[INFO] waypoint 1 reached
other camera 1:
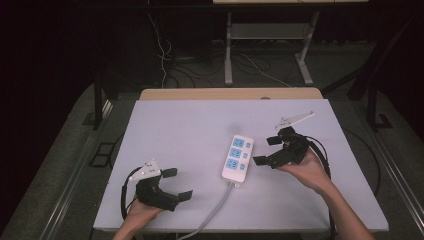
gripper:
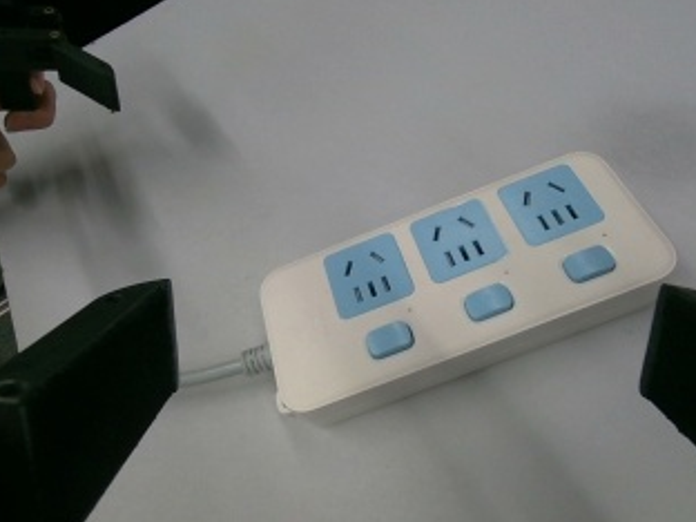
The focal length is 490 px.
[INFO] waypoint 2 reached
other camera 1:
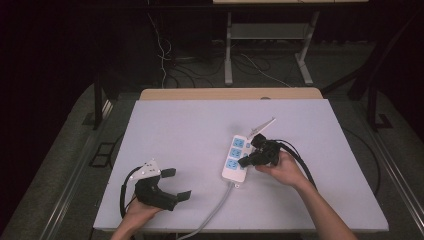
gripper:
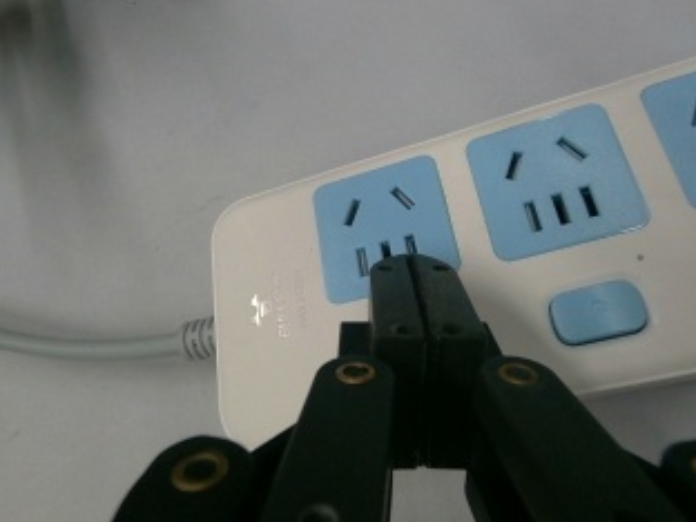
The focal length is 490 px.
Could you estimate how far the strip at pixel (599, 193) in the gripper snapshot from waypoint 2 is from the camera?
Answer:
10.9 cm
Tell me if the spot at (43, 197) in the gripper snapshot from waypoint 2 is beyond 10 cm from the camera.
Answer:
yes
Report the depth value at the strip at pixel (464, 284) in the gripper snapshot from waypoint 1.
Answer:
19.9 cm
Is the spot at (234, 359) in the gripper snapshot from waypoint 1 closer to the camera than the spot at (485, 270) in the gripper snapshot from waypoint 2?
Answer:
no
